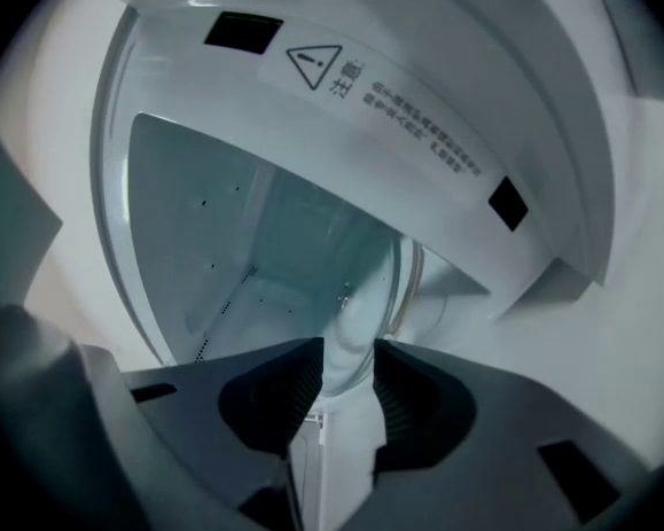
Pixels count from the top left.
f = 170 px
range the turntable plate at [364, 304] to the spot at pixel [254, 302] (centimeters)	22.8
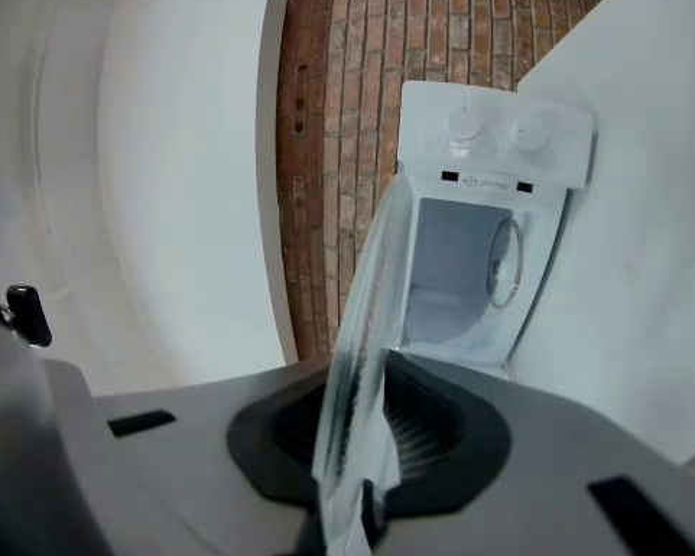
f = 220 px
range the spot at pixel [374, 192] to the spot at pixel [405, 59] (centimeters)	38.8
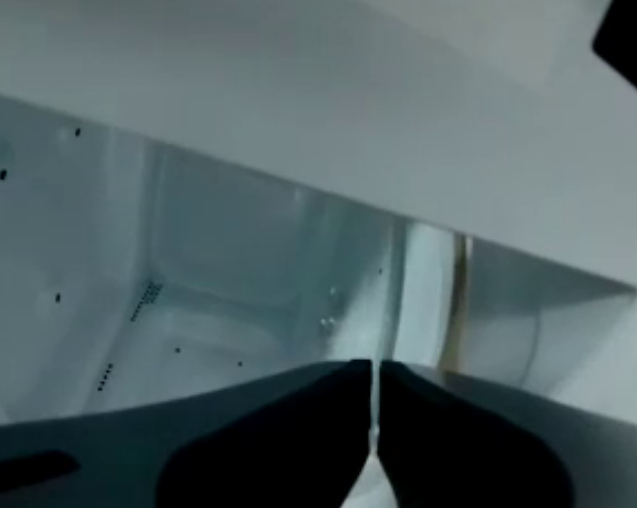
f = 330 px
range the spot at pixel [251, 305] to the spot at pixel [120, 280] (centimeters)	13.4
